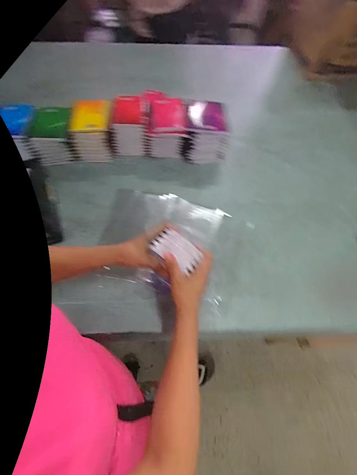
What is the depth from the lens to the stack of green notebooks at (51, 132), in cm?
75.1
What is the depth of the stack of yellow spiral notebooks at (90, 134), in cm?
76.1
